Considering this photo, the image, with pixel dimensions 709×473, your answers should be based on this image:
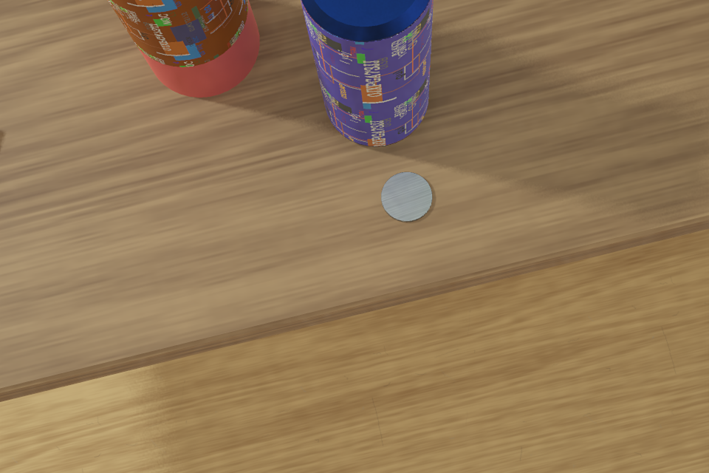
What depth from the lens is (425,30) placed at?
15.91 inches

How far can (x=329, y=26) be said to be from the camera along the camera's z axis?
15.09 inches

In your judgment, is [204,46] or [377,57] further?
[204,46]

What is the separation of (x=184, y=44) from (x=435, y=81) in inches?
5.23

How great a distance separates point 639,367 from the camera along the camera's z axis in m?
1.143

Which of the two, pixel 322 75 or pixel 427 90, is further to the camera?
pixel 427 90

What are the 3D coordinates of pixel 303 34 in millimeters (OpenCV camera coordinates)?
(-27, -106, 526)

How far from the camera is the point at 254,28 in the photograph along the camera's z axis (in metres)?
0.508

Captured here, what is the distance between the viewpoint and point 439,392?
114.9 cm

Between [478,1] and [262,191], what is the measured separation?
0.494ft

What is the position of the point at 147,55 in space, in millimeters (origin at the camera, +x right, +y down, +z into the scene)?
(-100, -87, 483)

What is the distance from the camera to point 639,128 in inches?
19.84

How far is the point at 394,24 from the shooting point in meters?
0.381

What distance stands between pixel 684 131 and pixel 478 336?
680 millimetres

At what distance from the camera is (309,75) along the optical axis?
52.0cm

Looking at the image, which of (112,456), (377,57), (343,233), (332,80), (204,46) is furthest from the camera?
(112,456)

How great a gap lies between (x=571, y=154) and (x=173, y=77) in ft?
0.664

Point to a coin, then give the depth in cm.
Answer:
(406, 196), 50.0 cm
